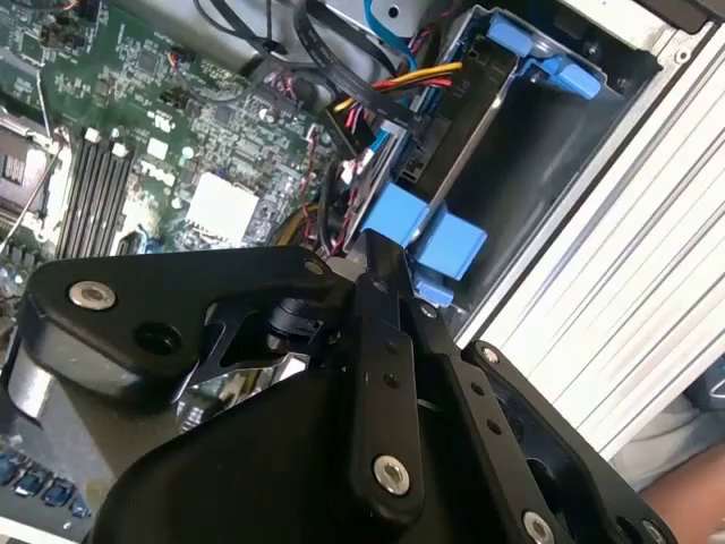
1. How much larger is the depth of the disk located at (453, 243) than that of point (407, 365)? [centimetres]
about 11.3 cm
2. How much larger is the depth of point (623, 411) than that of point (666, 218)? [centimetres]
about 8.0 cm
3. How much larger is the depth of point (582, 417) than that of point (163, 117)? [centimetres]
about 12.5 cm
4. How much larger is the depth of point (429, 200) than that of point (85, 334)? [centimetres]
about 13.1 cm
